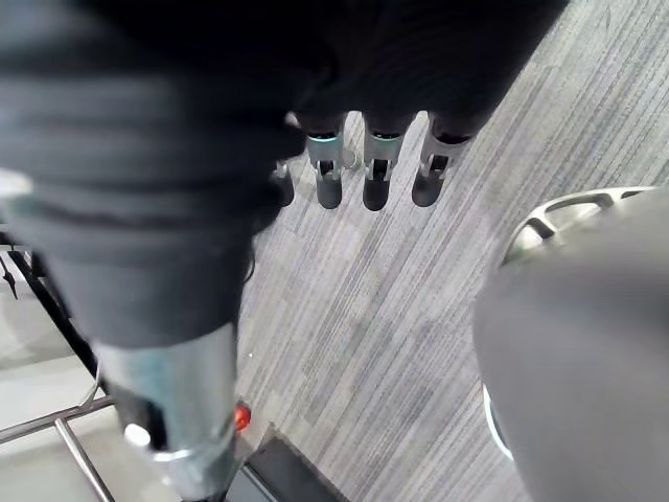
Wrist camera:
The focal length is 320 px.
The spot at (49, 337) has a depth from the camera of 44.0 inches.
In the comparison between the spot at (463, 439) and the spot at (112, 150), the closer to the camera is the spot at (112, 150).
Looking through the camera, the spot at (306, 255) is about 28.6 inches away.
